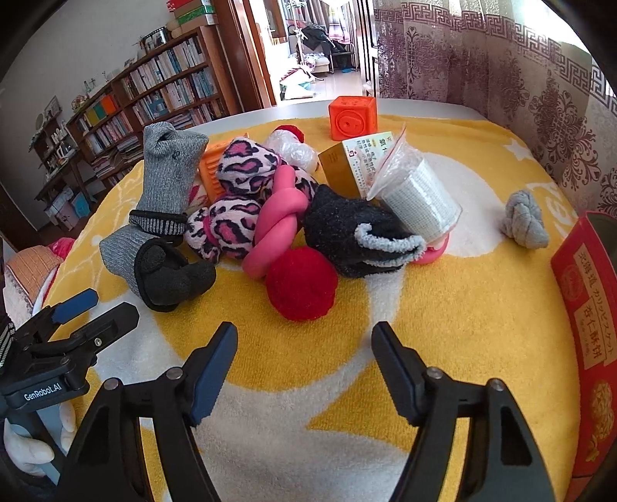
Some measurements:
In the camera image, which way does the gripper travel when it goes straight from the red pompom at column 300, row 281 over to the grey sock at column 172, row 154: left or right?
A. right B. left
B

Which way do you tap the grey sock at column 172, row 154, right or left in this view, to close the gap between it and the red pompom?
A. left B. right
B

